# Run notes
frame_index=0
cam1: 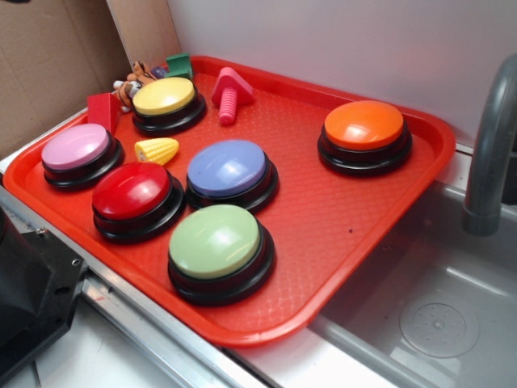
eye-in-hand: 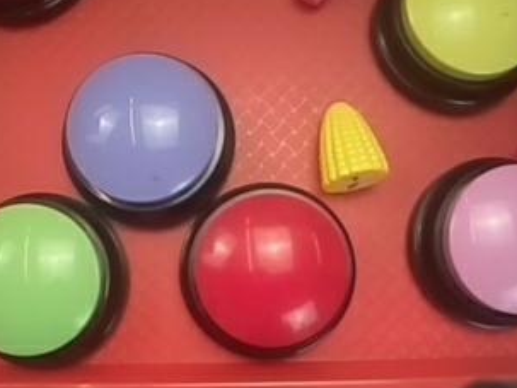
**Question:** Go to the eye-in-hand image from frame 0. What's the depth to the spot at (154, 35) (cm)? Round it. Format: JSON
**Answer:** {"result_cm": 31}

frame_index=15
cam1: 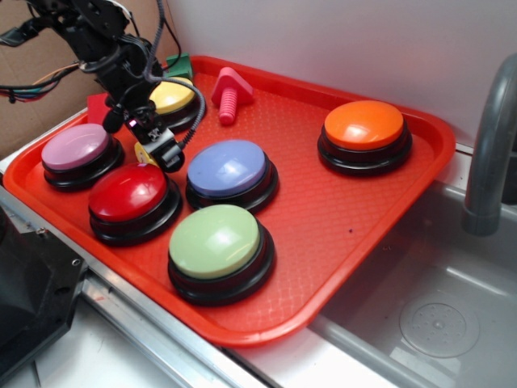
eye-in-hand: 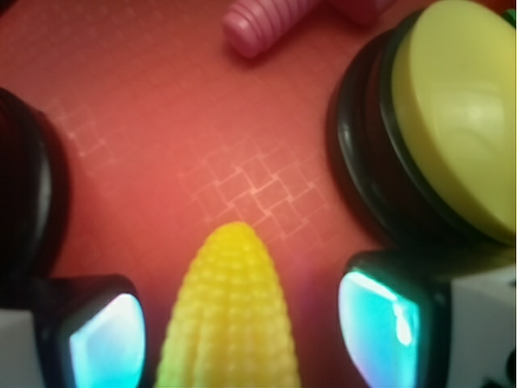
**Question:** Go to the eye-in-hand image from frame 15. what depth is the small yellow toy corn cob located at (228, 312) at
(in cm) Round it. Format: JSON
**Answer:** {"result_cm": 5}

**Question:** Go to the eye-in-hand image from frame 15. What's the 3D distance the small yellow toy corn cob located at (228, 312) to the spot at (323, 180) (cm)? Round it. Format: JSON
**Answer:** {"result_cm": 5}

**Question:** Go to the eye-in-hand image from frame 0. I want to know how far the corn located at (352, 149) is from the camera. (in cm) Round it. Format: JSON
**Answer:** {"result_cm": 27}

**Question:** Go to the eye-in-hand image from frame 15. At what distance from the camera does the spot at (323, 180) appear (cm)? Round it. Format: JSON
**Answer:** {"result_cm": 9}

